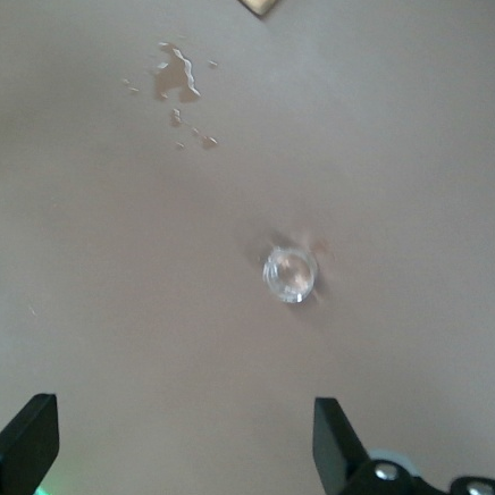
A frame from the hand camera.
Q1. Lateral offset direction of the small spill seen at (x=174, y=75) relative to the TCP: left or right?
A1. left

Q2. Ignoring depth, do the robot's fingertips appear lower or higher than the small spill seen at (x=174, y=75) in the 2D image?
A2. Lower.

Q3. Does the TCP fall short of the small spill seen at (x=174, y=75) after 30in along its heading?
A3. Nope.

